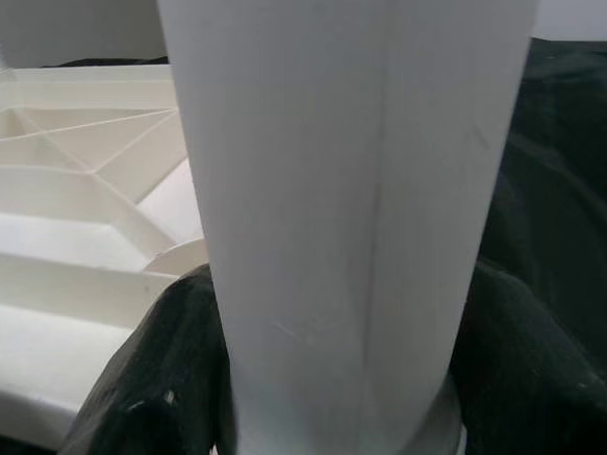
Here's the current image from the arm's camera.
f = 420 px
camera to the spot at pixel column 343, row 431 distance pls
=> About 6.1 cm.
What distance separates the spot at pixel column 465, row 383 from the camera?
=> About 6.8 cm.
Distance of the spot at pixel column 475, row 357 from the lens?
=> About 6.5 cm.
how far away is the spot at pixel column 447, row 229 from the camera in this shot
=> About 5.2 cm.
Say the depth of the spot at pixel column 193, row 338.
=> About 6.1 cm.
